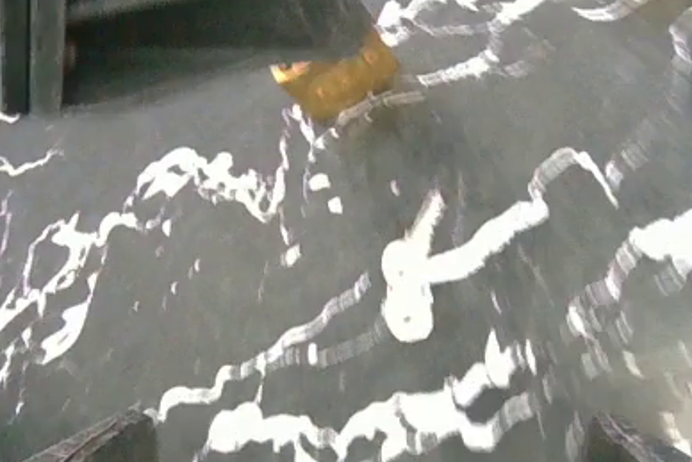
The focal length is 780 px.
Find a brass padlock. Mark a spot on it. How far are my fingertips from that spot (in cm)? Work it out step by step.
Where the fingertips would meet: pixel (367, 431), depth ≈ 14.9 cm
Brass padlock: pixel (330, 86), depth ≈ 27.8 cm
Forward = object depth - fingertip depth = 27.8 - 14.9 = 12.9 cm
Right of the fingertips ≈ -2.0 cm
Down from the fingertips ≈ -10.9 cm
Total distance = sqrt(forward^2 + right^2 + down^2) = sqrt(12.9^2 + (-2.0)^2 + (-10.9)^2) = 17.0 cm
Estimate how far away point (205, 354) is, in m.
0.28
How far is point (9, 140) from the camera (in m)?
0.34
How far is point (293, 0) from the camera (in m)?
0.17
